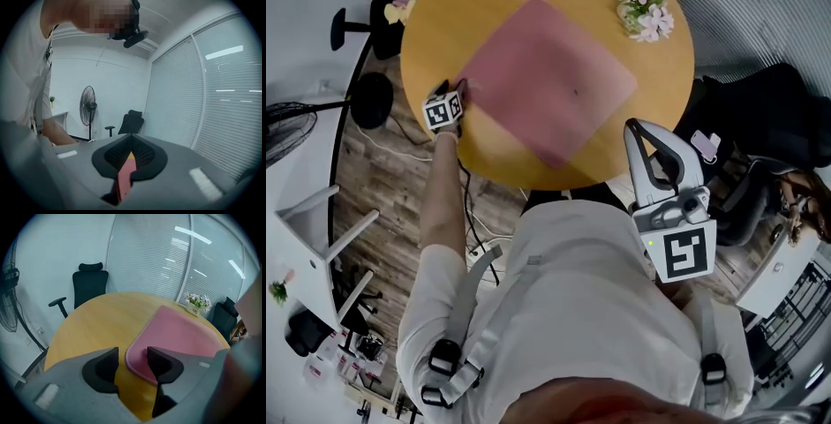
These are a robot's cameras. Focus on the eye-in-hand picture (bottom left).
[request] How much more remote from the camera is the spot at pixel (136, 289) than the spot at pixel (111, 296), in centimetres? Answer in JSON.
[reply] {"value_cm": 42.9}
[request] Report the depth value at the spot at pixel (111, 307). (in centimetres) Answer in JSON.
[reply] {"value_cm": 26.3}
[request] Depth reading at the spot at pixel (174, 300), in centimetres? Answer in JSON.
[reply] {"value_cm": 68.9}
[request] Say the depth of the spot at pixel (130, 319). (in centimetres) Answer in JSON.
[reply] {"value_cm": 20.7}
[request] From this vantage point, how far off is the spot at pixel (131, 308), in centimetres? Answer in JSON.
[reply] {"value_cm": 27.5}
[request] how about the spot at pixel (90, 298), is it farther than 30 cm from the camera
Answer in JSON.
[reply] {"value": true}
